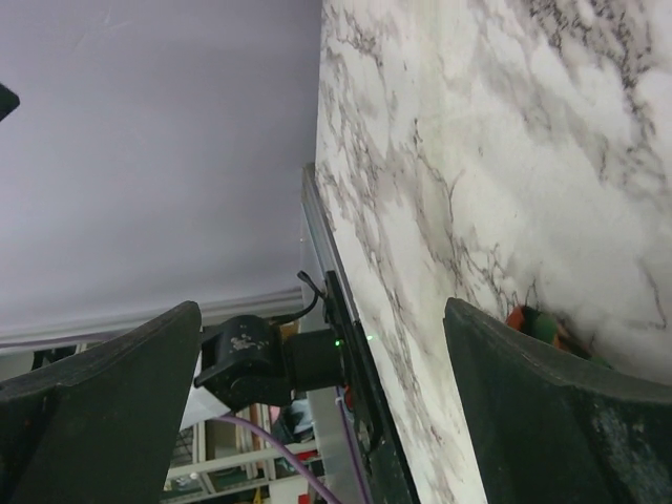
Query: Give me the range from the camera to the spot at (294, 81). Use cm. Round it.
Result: 52
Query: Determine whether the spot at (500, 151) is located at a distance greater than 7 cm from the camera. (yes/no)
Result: Yes
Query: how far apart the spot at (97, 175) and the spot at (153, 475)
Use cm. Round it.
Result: 54
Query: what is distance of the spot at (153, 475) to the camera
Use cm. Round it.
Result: 11
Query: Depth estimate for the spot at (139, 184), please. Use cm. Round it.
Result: 57
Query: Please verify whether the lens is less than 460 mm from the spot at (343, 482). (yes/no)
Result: No
